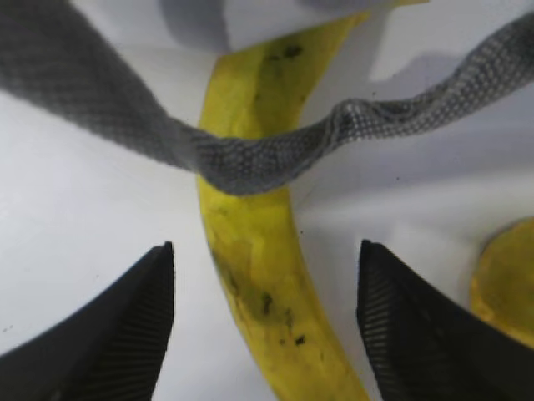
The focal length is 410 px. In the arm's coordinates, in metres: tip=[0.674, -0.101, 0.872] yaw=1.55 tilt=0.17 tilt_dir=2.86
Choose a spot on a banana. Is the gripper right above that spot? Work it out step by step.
Banana: at (242, 91)
Going straight down, the gripper lands at: (260, 236)
Error right in the picture ≈ -0.005 m
Error up in the picture ≈ 0.050 m
Picture right, in the arm's axes = (cos(yaw), sin(yaw)) = (cos(1.55), sin(1.55)) = (0.021, 1.000)
Picture up, in the arm's axes = (-sin(yaw), cos(yaw)) = (-1.000, 0.021)
Move = error right · picture right + error up · picture up = -0.005 · (0.021, 1.000) + 0.050 · (-1.000, 0.021) = (-0.050, -0.004) m
New position = tip + move = (0.674, -0.101) + (-0.050, -0.004) = (0.624, -0.105) m
Distance to move = √((-0.050)² + (-0.004)²) = 0.050 m
Lined up (within 0.02 m)? 0.050 ≥ 0.02, so no
